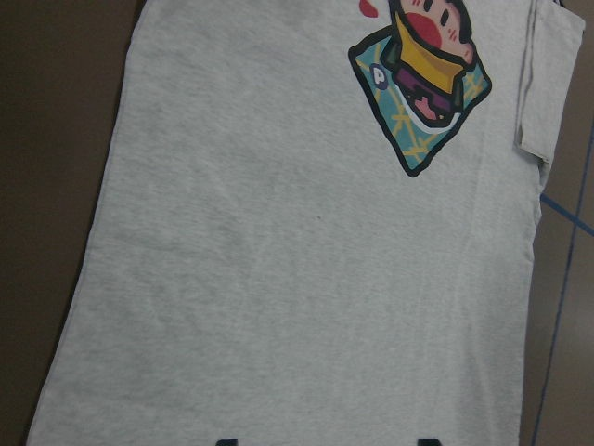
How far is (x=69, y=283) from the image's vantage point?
26.0cm

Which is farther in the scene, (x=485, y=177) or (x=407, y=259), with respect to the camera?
(x=485, y=177)

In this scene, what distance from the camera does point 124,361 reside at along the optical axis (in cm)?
28.1

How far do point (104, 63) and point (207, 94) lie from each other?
0.219ft

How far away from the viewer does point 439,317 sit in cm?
46.8

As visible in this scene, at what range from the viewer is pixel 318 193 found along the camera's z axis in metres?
0.362

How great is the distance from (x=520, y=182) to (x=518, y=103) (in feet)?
0.318

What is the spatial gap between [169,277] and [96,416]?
3.82 inches

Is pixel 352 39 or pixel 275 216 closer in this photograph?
pixel 275 216

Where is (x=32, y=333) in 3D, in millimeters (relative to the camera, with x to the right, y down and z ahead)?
(-154, 62, 250)

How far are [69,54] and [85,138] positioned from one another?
4.9 centimetres

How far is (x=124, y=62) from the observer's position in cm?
26.8

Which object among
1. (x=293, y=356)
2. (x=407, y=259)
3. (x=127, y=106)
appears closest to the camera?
(x=127, y=106)

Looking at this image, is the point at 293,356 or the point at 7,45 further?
the point at 293,356

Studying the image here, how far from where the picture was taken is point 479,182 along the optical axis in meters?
0.492

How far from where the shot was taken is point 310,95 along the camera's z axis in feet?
1.149

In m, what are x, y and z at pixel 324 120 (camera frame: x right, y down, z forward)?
(0.022, -0.088, 0.360)

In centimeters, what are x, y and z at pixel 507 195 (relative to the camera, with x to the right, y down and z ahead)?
(25.6, -3.7, 52.7)

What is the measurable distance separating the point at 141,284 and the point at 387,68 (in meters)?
0.285

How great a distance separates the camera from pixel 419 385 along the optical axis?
45.6 centimetres

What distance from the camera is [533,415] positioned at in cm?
61.6

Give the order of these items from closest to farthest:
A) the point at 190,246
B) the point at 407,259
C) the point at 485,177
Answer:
1. the point at 190,246
2. the point at 407,259
3. the point at 485,177
